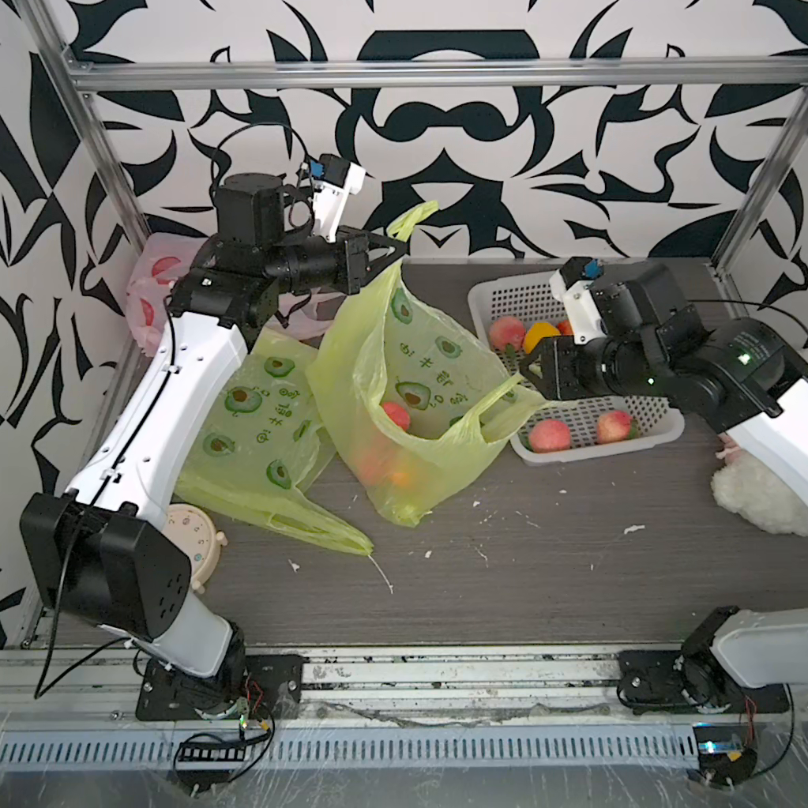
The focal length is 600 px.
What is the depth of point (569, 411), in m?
1.001
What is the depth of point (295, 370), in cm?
103.1
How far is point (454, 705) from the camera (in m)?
0.742
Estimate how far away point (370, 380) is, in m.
0.742
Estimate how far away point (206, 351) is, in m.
0.508
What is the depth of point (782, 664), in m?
0.567
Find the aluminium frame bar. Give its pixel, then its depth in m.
(81, 71), 0.930 m
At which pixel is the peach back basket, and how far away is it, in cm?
(614, 425), 92.5 cm
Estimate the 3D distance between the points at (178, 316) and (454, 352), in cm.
35.8
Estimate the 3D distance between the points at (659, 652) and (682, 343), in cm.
49.6
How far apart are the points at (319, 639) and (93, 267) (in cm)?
72.6
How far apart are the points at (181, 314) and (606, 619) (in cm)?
67.7
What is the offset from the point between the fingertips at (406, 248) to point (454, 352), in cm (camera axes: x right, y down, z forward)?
6.1, 12.8, 5.1
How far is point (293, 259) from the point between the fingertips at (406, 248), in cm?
15.1
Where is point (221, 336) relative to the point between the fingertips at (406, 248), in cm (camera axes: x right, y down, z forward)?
-15.7, 10.1, -20.3
